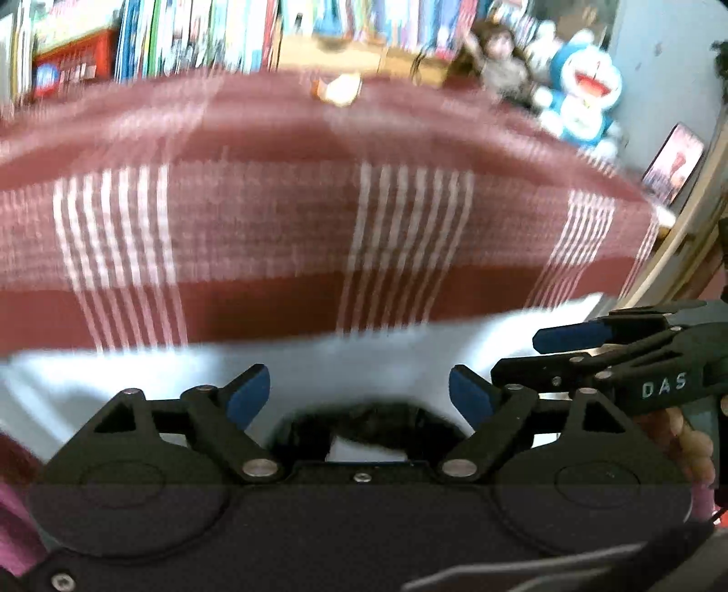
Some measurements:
<question>Range to the black bag at pixel <364, 423>?</question>
<answer>About 0.358 meters.</answer>
<question>From the camera, how far is the small blurred orange-and-white scrap at pixel <339, 89>?</question>
<answer>I'd say 0.356 meters.</answer>
<question>how far away is the red plaid tablecloth at pixel <272, 218> from the camera in this shot</question>
<answer>Depth: 0.205 meters.</answer>
<question>Say the depth of the spot at <137, 84>.</question>
<answer>0.413 meters.</answer>
<question>What's the distance from my viewpoint to the blue plush toy at pixel <587, 91>?</question>
<answer>0.485 meters, roughly.</answer>
<question>What depth would a depth sensor at the camera report for the spot at <540, 132>?</question>
<answer>The depth is 0.482 meters.</answer>
